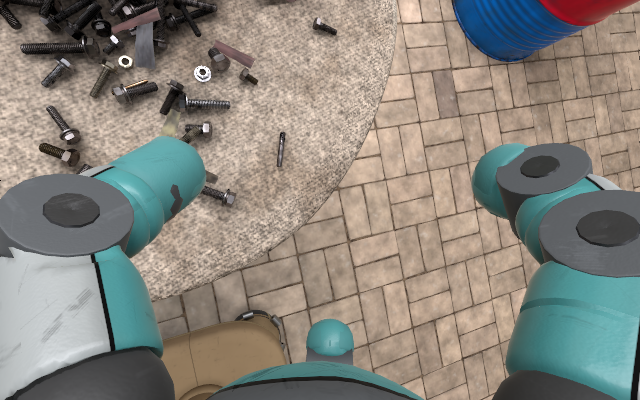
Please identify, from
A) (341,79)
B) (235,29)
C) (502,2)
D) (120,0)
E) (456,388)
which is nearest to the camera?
(120,0)

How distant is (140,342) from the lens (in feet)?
0.189

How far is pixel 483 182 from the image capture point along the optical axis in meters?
0.097

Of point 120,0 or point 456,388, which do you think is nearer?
point 120,0

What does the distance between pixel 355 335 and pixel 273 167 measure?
1.144 meters

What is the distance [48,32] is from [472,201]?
4.947ft

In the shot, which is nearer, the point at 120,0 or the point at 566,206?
the point at 566,206

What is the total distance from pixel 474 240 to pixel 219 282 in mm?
1098

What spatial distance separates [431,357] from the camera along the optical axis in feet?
4.545

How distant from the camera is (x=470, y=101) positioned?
146.5 centimetres

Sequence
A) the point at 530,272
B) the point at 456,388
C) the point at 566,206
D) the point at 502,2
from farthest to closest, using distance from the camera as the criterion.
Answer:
the point at 530,272 → the point at 456,388 → the point at 502,2 → the point at 566,206

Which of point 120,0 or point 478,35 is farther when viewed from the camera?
point 478,35

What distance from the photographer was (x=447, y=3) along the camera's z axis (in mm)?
1436

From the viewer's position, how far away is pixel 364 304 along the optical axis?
1299 millimetres

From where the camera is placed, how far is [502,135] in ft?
4.972

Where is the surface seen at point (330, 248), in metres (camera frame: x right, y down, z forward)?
(0.041, 0.188, 1.261)

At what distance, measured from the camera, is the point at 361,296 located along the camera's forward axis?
51.02 inches

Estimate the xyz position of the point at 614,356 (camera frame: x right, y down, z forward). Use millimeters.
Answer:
(44, 23, 49)

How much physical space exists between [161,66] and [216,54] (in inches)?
1.90

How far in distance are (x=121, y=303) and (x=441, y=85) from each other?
156.3 cm

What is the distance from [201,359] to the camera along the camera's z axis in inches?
34.47

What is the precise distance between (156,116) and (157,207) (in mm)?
231

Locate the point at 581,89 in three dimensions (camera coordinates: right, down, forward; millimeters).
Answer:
(1342, -567, 1669)
